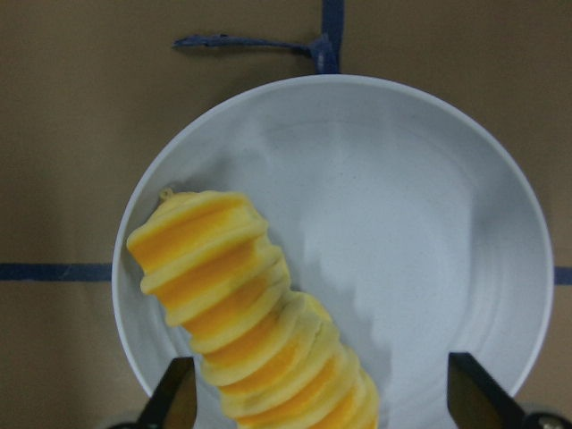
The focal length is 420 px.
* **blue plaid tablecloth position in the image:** not in the image
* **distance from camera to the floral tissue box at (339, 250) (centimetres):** not found
* **plate (x, y):** (429, 224)
